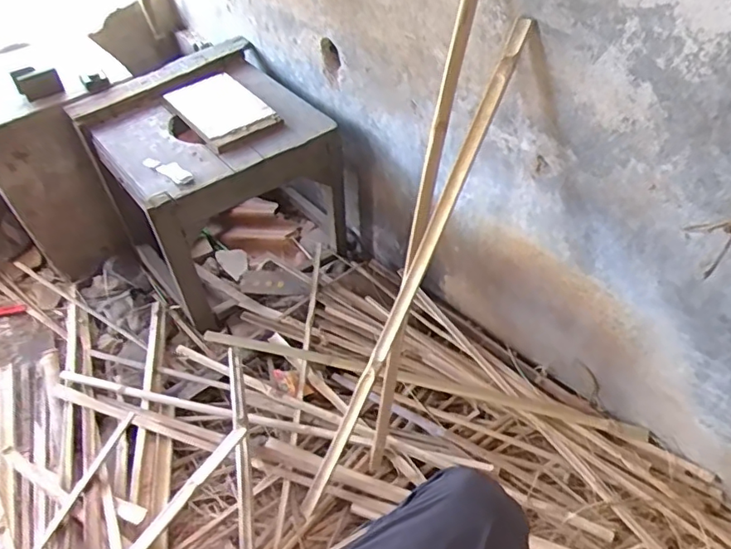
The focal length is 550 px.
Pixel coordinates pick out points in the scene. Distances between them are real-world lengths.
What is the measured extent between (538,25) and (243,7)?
2.535ft

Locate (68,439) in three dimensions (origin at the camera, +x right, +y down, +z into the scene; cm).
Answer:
(-56.6, 31.5, 105.2)

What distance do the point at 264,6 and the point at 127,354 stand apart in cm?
79.4

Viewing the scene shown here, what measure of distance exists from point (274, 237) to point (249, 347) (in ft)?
1.336

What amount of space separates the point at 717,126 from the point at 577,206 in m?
0.236

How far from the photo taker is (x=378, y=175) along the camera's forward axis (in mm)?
1204

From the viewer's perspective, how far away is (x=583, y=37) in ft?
2.236

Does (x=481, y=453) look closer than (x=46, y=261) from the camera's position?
Yes

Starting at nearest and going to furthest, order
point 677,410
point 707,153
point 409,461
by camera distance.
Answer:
point 707,153
point 677,410
point 409,461

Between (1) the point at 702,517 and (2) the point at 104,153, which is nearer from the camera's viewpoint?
(1) the point at 702,517

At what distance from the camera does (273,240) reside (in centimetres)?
148.4

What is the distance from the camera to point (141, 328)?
123.1cm

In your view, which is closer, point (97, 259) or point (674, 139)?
point (674, 139)

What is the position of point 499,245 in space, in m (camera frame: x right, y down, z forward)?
(0.247, -0.053, 1.019)

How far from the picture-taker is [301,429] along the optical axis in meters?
1.044

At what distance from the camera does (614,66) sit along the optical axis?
2.201ft

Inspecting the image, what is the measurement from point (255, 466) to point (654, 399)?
0.709m

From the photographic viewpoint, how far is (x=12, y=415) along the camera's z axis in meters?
1.102

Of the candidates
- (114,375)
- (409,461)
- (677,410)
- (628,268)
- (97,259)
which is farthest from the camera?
(97,259)

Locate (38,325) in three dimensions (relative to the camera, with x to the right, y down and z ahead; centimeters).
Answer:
(-76.2, 11.9, 128.6)

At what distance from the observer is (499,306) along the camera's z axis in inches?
43.93

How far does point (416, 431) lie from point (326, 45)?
77.8 cm

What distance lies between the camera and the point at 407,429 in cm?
106.6
